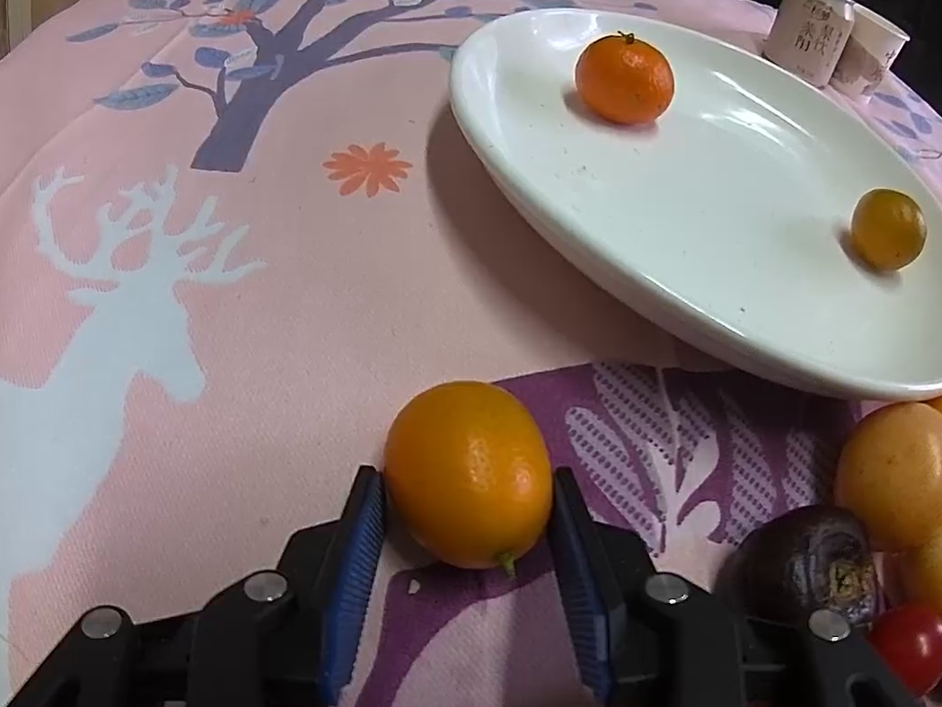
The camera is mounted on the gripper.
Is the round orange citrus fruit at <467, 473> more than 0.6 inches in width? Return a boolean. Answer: true
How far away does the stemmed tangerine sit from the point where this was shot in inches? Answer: The camera sees the stemmed tangerine at a depth of 8.2 inches.
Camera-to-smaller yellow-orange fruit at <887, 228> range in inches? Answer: The smaller yellow-orange fruit at <887, 228> has a depth from the camera of 7.1 inches.
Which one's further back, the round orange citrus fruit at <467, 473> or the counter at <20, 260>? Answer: Between the round orange citrus fruit at <467, 473> and the counter, the one lying at greater depth is the counter.
